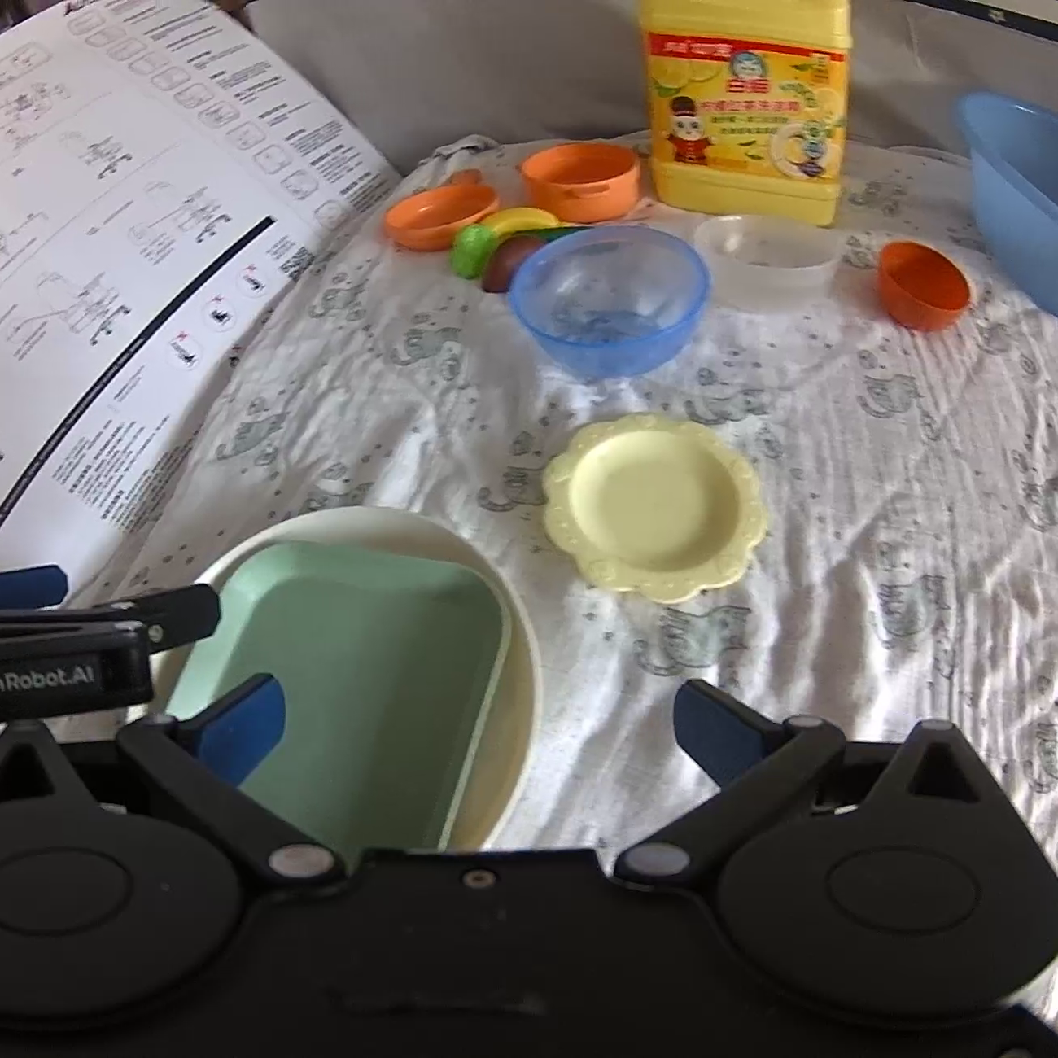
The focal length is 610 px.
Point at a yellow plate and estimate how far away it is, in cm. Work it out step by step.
Pixel: (655, 509)
Edge pixels: (545, 477), (762, 535)
Size in pixels = sqrt((762 - 545)**2 + (535 - 477)**2) = 225 px
True size ~ 9.8 cm
Distance = focal length * true size / size in pixels = 610 * 9.8 / 225 = 26.6 cm
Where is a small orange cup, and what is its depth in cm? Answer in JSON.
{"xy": [922, 288], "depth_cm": 28.6}
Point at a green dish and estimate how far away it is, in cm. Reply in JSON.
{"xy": [383, 652], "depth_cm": 24.2}
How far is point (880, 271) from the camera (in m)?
0.278
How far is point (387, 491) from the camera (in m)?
0.296
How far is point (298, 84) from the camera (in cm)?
53.7
